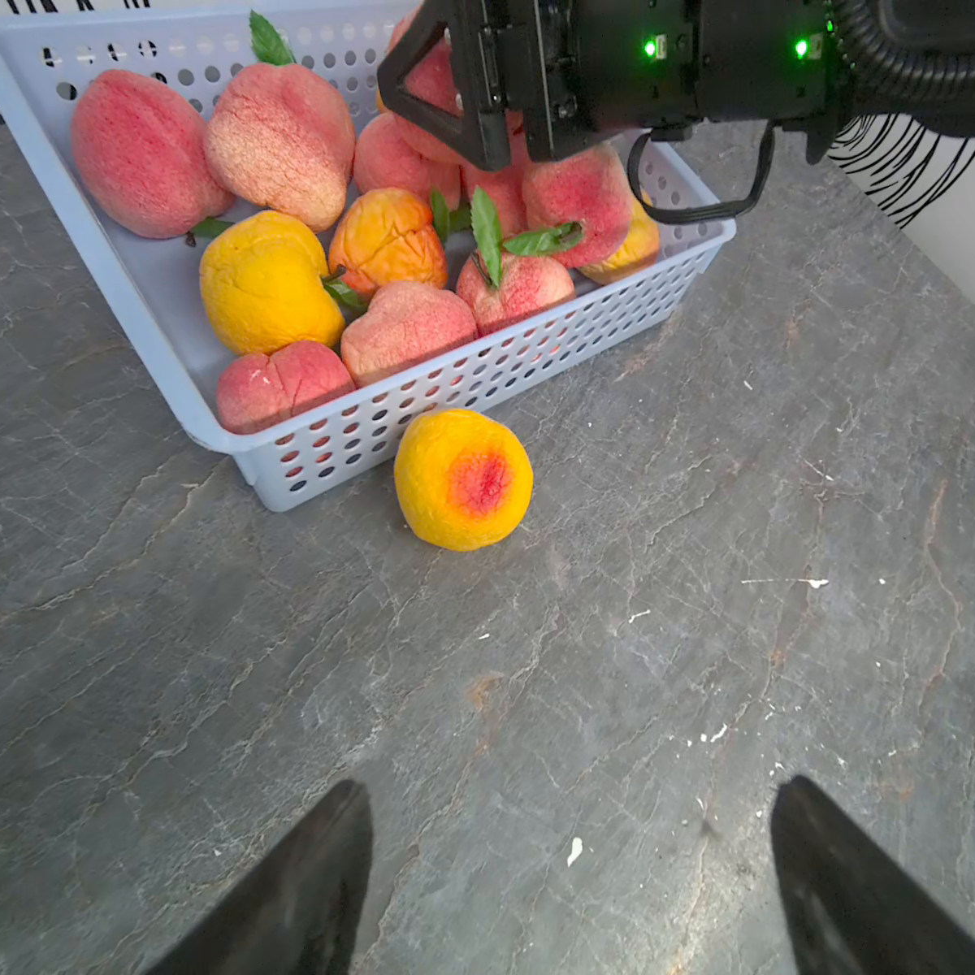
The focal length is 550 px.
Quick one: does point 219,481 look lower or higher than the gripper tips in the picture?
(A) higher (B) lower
(A)
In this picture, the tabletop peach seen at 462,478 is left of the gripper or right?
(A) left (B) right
(A)
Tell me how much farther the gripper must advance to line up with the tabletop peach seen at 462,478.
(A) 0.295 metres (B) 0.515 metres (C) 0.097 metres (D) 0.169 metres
(D)
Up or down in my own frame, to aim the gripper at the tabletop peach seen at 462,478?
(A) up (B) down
(B)
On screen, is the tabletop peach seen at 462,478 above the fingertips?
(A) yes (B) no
(A)
